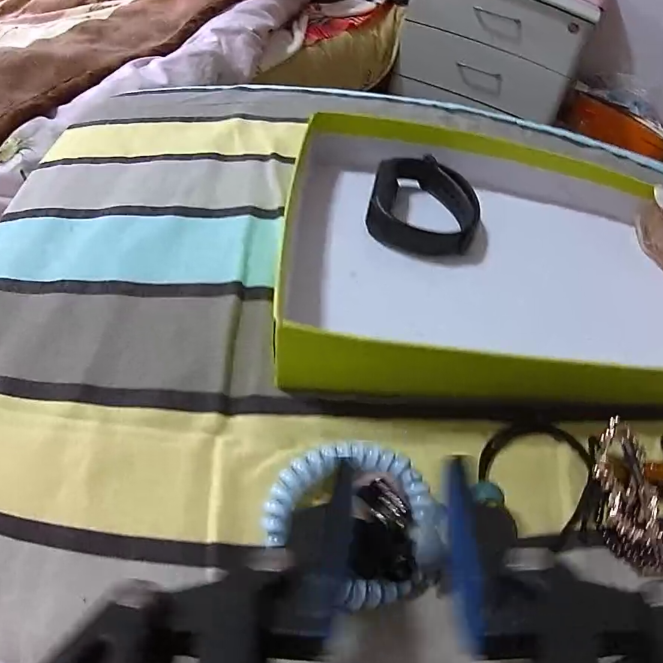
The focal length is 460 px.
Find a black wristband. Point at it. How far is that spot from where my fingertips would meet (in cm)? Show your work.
Where the fingertips would meet: pixel (397, 472), depth ≈ 13.1 cm
Black wristband: pixel (448, 186), depth ≈ 22.9 cm
Forward = object depth − fingertip depth = 22.9 − 13.1 = 9.8 cm
Right of the fingertips ≈ 2.6 cm
Down from the fingertips ≈ -12.1 cm
Total distance = √(forward² + right² + down²) = √(9.8² + 2.6² + (-12.1)²) = 15.8 cm
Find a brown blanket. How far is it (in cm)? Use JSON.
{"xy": [89, 27], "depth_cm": 51.6}
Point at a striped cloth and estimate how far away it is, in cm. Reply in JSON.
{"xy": [102, 426], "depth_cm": 13.3}
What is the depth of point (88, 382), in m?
0.14
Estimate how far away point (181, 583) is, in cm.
11.3
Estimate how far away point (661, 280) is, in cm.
25.0
